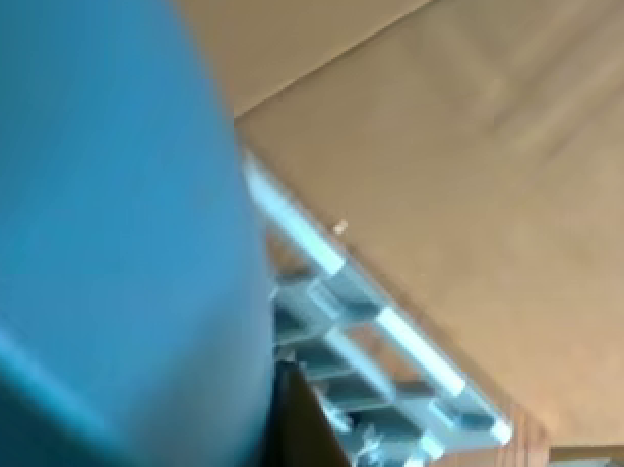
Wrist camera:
[request] Tell me if the spot at (602, 303) is nearer to the camera than 60 cm.
(A) No (B) Yes
[reply] B
[request] How far away from the viewer does the spot at (423, 78) sit?
(A) 9 cm (B) 18 cm (C) 5 cm (D) 34 cm
[reply] D
[request] i need the depth for the spot at (346, 295)
(A) 31 cm (B) 20 cm (C) 12 cm
[reply] A
